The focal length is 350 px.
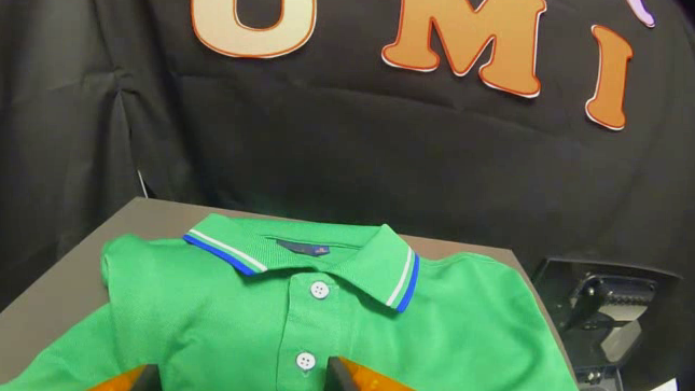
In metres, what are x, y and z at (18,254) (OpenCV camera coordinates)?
(-0.713, 0.134, 0.518)

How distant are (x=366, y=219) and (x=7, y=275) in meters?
0.904

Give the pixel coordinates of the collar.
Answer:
(301, 252)

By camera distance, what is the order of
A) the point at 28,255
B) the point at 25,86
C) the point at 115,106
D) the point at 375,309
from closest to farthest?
the point at 375,309, the point at 25,86, the point at 28,255, the point at 115,106

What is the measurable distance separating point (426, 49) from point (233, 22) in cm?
42.9

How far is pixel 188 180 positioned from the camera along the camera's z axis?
93.4 centimetres

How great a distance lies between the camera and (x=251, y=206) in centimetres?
93.3

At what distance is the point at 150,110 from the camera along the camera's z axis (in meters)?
0.798

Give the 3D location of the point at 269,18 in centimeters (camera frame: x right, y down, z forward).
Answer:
(-13.8, -45.6, 68.5)

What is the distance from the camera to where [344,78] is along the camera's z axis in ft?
2.466

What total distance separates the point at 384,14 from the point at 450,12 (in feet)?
0.498

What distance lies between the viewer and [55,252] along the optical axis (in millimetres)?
622

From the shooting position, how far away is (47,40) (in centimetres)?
47.6

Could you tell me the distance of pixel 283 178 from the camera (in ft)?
2.899

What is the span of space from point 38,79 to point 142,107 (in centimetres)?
30.9

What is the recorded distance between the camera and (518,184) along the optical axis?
82.8 cm

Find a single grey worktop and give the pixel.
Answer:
(18, 338)

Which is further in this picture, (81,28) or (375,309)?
(81,28)

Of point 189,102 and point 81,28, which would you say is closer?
point 81,28
